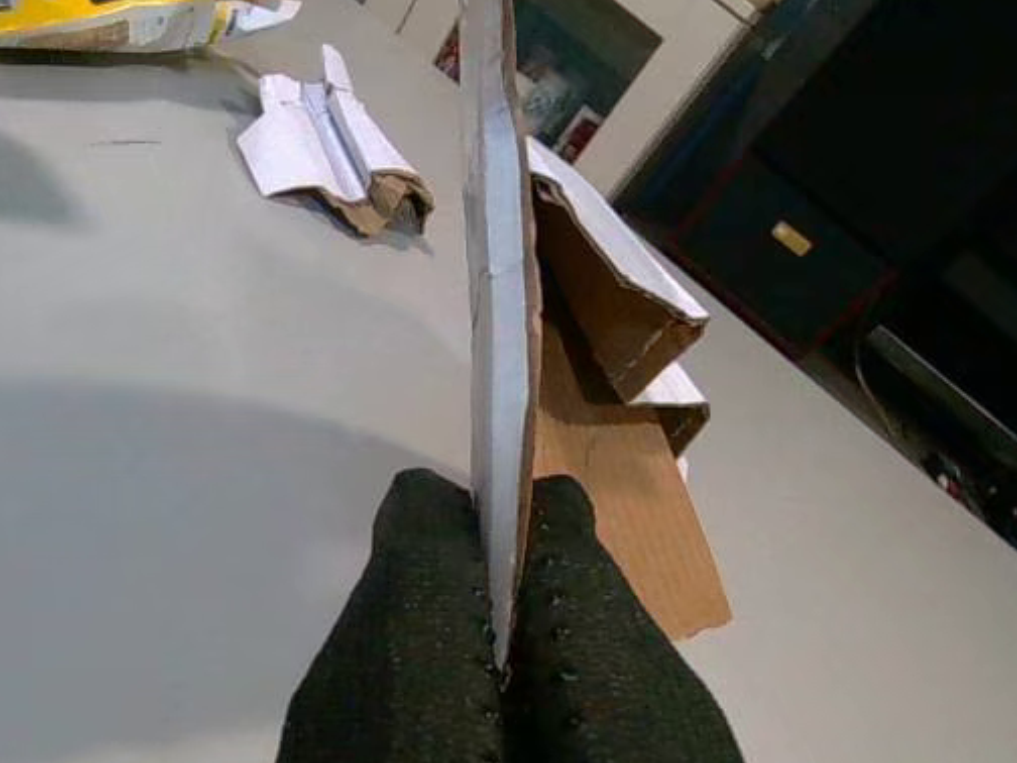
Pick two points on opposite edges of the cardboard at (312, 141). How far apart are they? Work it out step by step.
Physical size ~ 9.3 cm
Edges: (269, 76), (374, 234)
Apparent size = sqrt((374 - 269)**2 + (234 - 76)**2) = 190 px
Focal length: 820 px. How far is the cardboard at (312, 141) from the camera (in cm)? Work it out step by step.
Depth = focal length * physical size / apparent size = 820 * 9.3 / 190 = 40.1 cm
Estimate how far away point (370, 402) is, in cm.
29.1
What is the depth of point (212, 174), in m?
0.349
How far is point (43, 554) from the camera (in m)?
0.180
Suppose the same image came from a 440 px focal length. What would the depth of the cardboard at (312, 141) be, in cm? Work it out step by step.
Depth = focal length * physical size / apparent size = 440 * 9.3 / 190 = 21.5 cm
